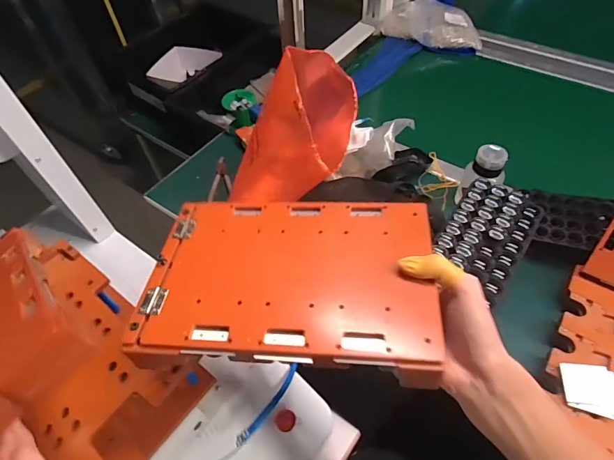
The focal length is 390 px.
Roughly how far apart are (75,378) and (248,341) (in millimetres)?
254

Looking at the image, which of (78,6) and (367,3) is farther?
(78,6)

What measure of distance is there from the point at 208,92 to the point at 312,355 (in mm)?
1081

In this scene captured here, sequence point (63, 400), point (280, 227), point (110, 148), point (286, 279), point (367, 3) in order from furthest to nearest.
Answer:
point (110, 148) → point (367, 3) → point (63, 400) → point (280, 227) → point (286, 279)

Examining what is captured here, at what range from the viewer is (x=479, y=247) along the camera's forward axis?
493 millimetres

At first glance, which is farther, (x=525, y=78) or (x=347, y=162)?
(x=525, y=78)

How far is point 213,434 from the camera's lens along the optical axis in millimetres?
516

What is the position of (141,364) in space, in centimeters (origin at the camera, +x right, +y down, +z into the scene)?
(-17.8, 14.5, 42.1)

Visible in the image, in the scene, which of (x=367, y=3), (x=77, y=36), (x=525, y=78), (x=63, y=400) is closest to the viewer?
(x=63, y=400)

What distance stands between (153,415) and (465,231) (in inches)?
17.67

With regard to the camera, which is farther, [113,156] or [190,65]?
[113,156]

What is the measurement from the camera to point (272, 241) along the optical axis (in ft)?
1.204

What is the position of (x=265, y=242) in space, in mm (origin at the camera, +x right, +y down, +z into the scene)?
(-39, 12, 366)

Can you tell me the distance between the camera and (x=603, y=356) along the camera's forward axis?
49.1 cm

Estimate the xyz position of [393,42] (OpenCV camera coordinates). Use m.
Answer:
(0.220, -0.479, 1.005)

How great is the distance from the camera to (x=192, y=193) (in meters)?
0.738

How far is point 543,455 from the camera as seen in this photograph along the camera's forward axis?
1.057 feet

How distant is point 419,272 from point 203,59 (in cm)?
140.8

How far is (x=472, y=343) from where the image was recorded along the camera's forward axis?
303 mm

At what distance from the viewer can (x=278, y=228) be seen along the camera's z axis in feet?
1.233

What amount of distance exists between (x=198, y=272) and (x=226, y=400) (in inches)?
10.59

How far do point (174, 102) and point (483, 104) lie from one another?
3.754ft

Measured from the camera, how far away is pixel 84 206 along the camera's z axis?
0.650 meters
